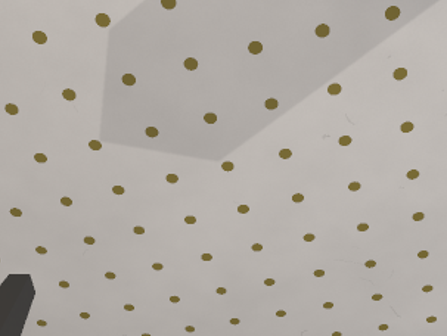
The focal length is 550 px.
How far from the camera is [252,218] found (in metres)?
0.278

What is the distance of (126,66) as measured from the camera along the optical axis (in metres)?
0.228

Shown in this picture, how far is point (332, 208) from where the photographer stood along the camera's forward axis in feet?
0.895

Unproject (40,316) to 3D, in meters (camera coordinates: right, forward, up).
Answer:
(-0.107, 0.329, -0.086)

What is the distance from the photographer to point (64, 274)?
0.307 meters

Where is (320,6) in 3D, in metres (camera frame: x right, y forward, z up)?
(0.038, 0.210, 0.063)

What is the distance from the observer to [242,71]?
0.748ft

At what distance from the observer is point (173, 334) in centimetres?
33.7

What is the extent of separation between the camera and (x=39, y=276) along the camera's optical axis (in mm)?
308

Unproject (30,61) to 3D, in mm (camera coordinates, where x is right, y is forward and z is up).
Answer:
(-80, 228, 44)

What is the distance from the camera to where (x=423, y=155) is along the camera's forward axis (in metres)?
0.252

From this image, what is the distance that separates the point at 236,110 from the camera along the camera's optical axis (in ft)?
0.787
